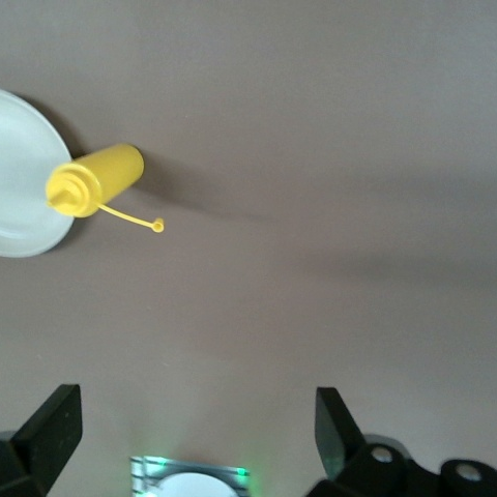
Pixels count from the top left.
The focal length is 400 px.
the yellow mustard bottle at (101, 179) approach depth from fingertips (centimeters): 19
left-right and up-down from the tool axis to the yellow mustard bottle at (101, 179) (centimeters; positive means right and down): [-9, -10]
